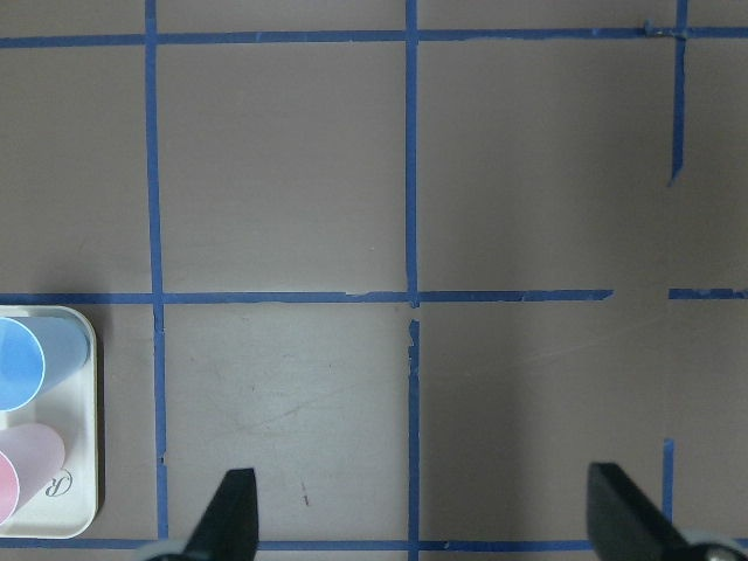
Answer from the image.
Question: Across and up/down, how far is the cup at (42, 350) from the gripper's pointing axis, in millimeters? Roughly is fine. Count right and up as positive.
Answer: [-279, -26]

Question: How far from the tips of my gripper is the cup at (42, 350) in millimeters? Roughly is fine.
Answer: 386

